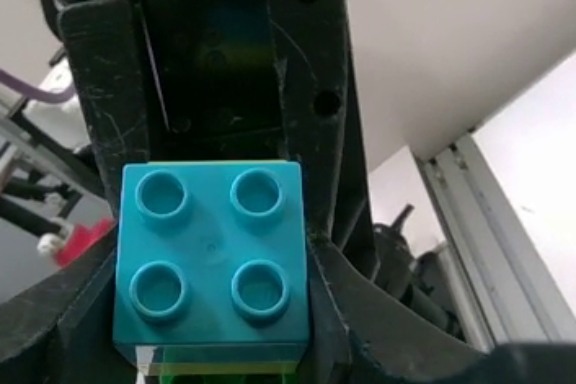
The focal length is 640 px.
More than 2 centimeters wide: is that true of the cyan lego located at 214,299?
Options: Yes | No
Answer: Yes
